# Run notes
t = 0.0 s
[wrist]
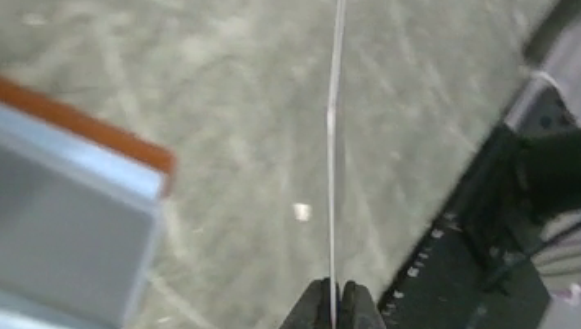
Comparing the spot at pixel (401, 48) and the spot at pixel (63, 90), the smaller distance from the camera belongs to the spot at pixel (63, 90).
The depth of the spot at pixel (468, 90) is 21 inches.
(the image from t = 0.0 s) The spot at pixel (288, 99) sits 16 inches from the camera.
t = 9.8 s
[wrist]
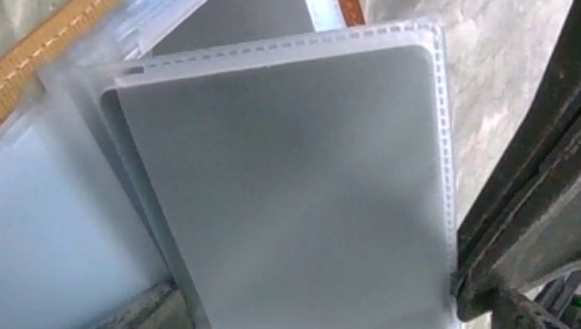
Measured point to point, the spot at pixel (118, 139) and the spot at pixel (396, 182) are 2 inches apart.
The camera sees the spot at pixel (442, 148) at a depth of 5 inches.
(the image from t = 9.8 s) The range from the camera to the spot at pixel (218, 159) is 5 inches.
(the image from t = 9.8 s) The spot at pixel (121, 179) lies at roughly 5 inches from the camera.
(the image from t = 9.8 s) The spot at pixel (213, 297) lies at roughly 6 inches from the camera.
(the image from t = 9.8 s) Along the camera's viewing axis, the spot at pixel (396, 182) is 5 inches out.
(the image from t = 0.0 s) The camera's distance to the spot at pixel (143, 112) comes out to 14 inches.
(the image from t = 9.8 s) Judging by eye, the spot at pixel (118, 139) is 5 inches from the camera.
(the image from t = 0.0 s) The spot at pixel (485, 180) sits 20 inches from the camera.
